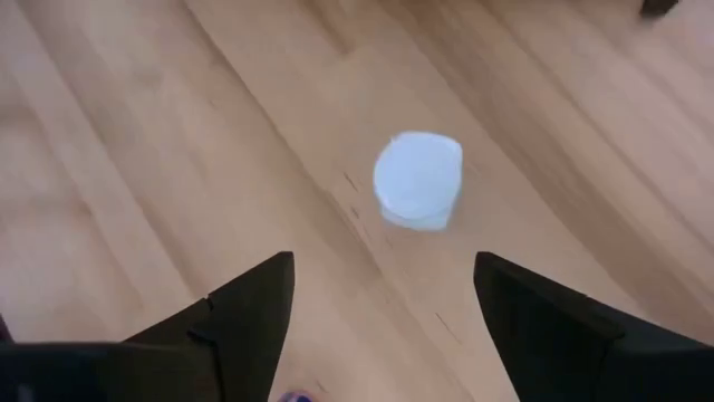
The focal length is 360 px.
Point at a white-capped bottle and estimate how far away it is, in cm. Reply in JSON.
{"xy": [416, 180], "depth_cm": 16.2}
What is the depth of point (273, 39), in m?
0.28
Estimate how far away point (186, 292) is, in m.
0.29
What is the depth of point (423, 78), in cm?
24.7
